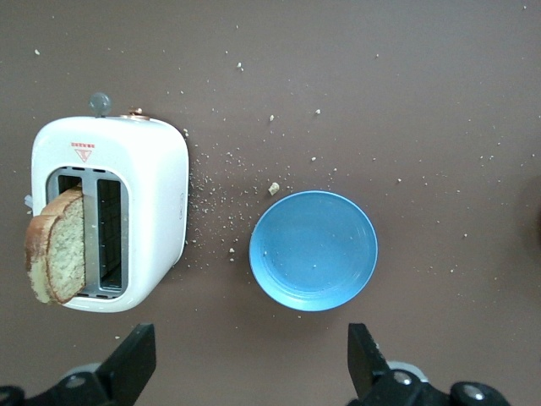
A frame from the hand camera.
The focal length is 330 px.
up-down alignment to the toaster at (127, 160), tool frame ... up: 9 centimeters
